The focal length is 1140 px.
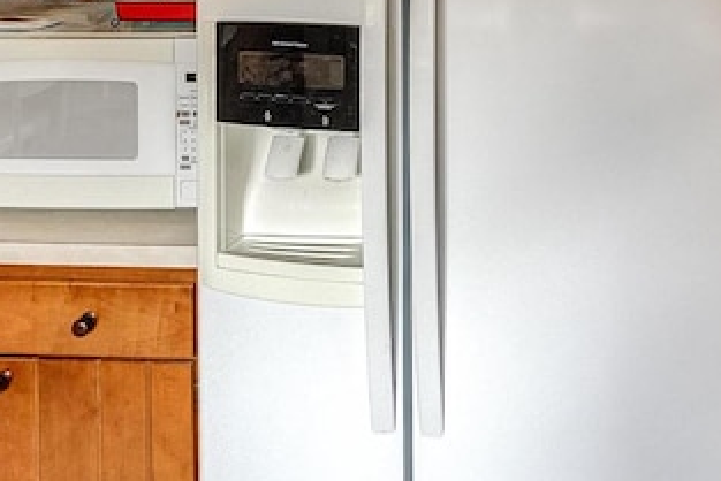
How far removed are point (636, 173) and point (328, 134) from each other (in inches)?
19.2

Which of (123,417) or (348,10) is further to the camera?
(123,417)

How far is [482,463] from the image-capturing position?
5.96 feet

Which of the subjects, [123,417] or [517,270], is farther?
[123,417]

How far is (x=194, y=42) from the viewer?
214 cm

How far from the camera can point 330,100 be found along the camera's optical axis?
66.7 inches

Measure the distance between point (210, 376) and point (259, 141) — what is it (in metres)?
0.39

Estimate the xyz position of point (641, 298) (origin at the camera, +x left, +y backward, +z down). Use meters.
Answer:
(-0.43, -1.75, 0.09)

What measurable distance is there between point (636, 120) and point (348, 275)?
0.50 meters

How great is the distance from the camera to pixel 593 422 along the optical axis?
1793 millimetres

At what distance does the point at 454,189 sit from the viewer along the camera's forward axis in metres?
1.72

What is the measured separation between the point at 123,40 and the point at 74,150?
235mm

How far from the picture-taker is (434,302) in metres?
1.72

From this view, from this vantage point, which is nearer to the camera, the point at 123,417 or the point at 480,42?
the point at 480,42

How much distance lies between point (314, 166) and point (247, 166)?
113 millimetres

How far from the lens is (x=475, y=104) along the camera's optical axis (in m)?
1.69

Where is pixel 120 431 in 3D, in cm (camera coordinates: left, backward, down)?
(44, -212, 35)

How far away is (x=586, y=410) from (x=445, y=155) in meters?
0.46

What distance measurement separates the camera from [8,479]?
2161 millimetres

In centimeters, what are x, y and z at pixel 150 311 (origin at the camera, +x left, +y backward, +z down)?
(38, -208, 13)

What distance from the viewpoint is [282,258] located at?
6.00 ft
